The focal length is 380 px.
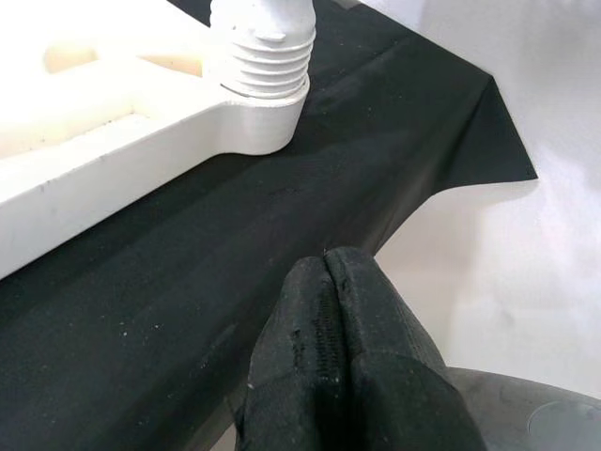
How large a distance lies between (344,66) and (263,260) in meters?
0.178

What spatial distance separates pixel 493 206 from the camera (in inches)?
16.30

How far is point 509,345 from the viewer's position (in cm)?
51.8

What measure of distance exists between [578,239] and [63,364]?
0.436m

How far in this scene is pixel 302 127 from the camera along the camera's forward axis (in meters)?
0.224

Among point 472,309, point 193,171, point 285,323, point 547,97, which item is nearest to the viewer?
point 285,323

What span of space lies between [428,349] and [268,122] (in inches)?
5.62

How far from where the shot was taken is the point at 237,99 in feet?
0.550

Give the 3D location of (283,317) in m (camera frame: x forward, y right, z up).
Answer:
(0.072, -0.004, -0.017)

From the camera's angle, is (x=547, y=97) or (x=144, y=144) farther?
(x=547, y=97)

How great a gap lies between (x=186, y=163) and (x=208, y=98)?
32mm

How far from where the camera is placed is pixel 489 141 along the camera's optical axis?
371 mm

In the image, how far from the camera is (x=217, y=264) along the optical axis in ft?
0.523

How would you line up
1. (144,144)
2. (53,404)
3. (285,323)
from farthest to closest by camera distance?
(144,144), (53,404), (285,323)

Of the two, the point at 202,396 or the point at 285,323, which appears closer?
the point at 285,323

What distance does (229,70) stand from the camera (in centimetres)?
16.4

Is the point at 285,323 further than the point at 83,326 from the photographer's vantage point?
No

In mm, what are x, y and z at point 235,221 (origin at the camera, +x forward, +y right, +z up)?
(174, -31, 2)

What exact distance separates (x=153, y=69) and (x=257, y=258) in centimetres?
9.4

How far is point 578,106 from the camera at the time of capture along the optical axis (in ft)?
1.033

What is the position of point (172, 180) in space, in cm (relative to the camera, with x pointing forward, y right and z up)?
(17.9, -6.2, 2.1)

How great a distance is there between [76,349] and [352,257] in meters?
0.104

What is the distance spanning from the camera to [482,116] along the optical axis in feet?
1.191
